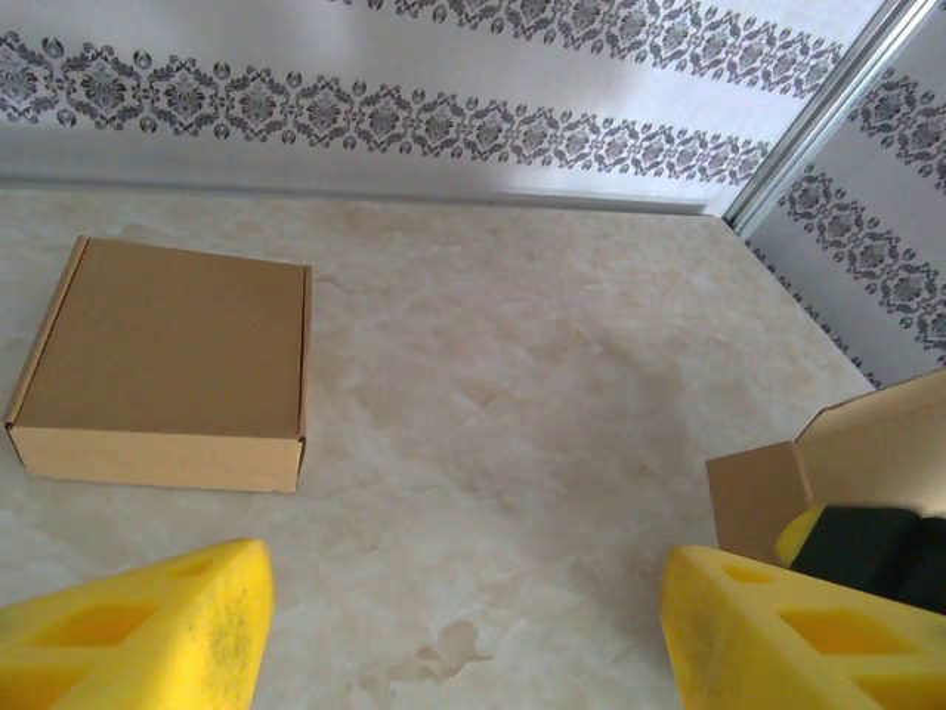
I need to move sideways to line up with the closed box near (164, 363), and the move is 7 inches left.
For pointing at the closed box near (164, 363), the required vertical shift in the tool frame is down.
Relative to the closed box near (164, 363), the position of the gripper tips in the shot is lower.
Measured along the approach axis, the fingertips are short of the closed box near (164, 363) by 9 inches.
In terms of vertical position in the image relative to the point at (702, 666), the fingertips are further up.
